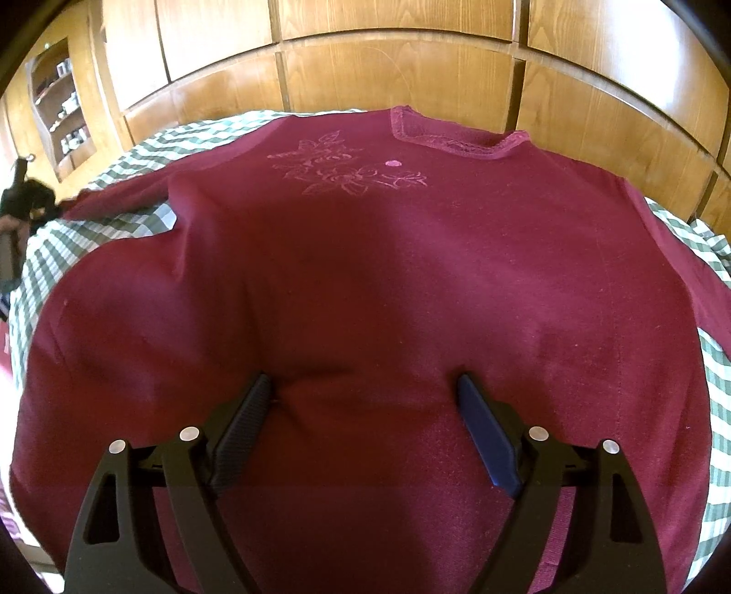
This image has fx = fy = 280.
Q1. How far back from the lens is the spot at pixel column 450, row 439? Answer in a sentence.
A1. The spot at pixel column 450, row 439 has a depth from the camera of 8.7 centimeters.

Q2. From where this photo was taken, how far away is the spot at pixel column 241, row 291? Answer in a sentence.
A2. The estimated depth of the spot at pixel column 241, row 291 from the camera is 11.1 centimeters.

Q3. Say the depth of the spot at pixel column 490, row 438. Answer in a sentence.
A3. The spot at pixel column 490, row 438 sits 7.3 centimeters from the camera.

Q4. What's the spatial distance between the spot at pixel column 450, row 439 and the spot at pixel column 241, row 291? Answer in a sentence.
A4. A string stretched from the spot at pixel column 450, row 439 to the spot at pixel column 241, row 291 would measure 9.9 centimeters.

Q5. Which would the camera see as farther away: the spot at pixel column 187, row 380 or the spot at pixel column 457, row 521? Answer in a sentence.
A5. Of the spot at pixel column 187, row 380 and the spot at pixel column 457, row 521, the one sitting further away is the spot at pixel column 187, row 380.

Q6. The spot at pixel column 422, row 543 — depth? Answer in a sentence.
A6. From the lens, the spot at pixel column 422, row 543 is about 6.6 centimeters away.

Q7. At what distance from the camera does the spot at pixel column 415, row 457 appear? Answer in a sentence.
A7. The spot at pixel column 415, row 457 appears at a camera distance of 8.4 centimeters.

